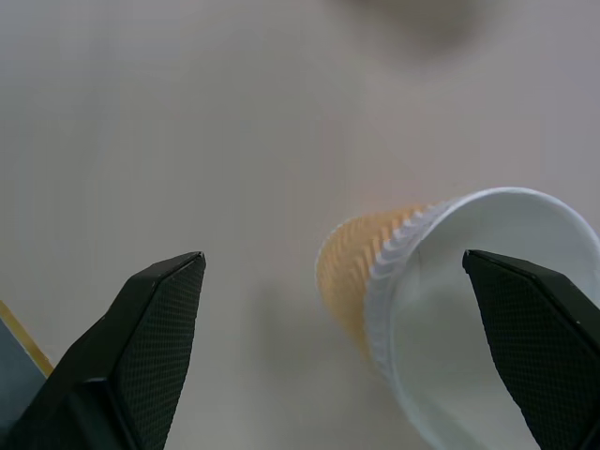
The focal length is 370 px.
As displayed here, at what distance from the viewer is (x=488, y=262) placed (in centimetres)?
9.2

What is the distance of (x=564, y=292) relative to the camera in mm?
71

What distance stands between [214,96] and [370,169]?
0.260ft

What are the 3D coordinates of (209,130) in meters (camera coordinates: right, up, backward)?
(-0.037, 0.041, -0.160)

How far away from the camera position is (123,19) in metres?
0.149

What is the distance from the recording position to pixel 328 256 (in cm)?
17.3

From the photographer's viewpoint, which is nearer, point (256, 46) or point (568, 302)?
point (568, 302)

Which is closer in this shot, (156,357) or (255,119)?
(156,357)

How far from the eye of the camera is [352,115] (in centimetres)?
17.5

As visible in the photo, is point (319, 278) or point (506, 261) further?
point (319, 278)

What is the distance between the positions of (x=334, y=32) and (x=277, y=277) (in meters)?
0.116

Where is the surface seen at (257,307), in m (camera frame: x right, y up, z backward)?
(-0.017, -0.037, -0.168)

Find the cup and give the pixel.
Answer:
(468,310)

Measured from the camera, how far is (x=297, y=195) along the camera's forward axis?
17.1 cm

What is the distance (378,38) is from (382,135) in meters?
0.046

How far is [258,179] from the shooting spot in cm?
16.7

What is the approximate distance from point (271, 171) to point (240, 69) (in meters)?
0.046

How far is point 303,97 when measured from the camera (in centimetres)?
16.9
